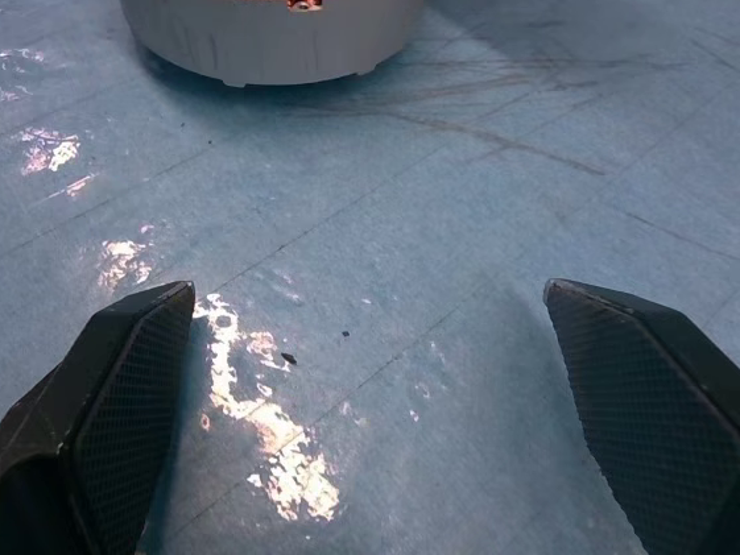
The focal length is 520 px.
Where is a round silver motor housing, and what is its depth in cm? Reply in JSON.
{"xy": [240, 40], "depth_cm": 12.4}
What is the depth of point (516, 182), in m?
0.13
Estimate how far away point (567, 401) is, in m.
0.10
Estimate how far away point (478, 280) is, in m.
0.12
